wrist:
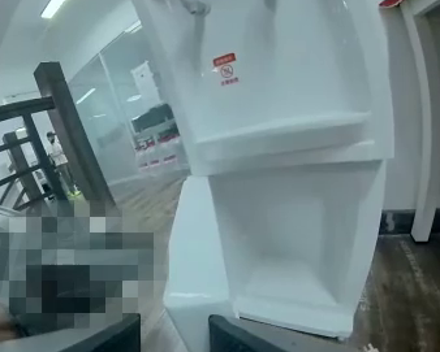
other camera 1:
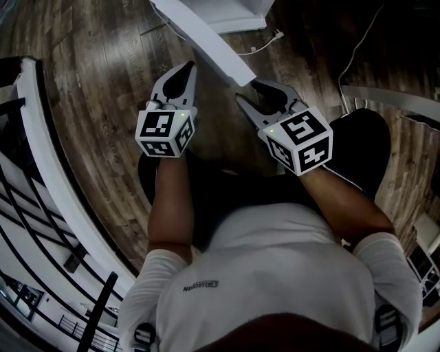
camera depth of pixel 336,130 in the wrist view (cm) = 23.6
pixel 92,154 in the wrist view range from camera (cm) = 119.7
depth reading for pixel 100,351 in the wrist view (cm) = 4.5
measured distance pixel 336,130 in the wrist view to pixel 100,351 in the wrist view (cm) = 29.0
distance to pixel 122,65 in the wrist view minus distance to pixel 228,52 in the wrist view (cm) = 254.9
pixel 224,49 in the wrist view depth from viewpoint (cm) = 28.5
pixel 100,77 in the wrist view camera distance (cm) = 298.4
